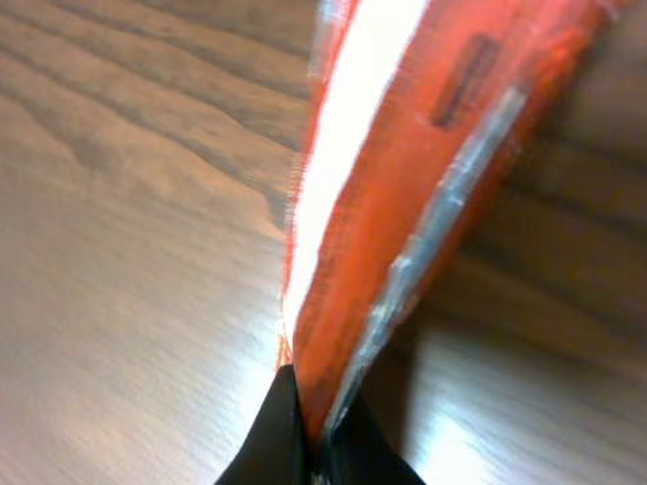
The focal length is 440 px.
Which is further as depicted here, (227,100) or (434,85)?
(227,100)

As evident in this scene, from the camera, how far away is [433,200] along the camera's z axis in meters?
0.098

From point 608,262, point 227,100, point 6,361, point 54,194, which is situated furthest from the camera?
point 6,361

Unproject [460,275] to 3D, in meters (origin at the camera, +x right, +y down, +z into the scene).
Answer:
(0.031, 0.008, 0.101)

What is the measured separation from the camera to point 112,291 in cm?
14.7

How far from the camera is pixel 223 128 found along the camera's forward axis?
12.2 centimetres

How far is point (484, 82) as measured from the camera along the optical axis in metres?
0.092

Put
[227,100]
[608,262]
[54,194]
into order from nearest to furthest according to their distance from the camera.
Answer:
1. [608,262]
2. [227,100]
3. [54,194]

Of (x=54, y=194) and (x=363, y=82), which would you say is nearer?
(x=363, y=82)

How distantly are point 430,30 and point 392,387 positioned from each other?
0.084 m

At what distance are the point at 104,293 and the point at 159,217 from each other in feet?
0.125

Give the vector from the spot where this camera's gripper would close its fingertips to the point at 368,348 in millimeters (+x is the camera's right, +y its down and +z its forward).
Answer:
(16, -9, 13)

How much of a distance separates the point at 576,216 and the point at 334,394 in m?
0.061

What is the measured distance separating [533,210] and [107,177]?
0.126 m

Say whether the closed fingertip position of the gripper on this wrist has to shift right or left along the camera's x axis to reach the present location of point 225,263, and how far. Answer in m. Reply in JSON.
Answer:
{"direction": "left", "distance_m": 0.024}

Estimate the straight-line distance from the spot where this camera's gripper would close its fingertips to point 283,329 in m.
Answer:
0.027

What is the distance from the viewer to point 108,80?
0.137 metres

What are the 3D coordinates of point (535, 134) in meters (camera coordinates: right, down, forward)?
(0.044, -0.022, 0.092)

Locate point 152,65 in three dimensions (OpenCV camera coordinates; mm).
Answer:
(-51, -53, 129)

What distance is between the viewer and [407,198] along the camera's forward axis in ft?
0.325

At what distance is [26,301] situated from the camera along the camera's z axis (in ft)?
0.546

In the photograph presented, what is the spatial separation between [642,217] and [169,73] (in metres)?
0.123

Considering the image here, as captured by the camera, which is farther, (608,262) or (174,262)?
(174,262)

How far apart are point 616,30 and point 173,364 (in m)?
0.142

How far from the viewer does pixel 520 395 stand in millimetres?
99

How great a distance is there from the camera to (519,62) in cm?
9.0

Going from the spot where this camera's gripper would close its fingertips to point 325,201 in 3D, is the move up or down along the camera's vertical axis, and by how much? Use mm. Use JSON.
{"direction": "up", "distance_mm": 44}
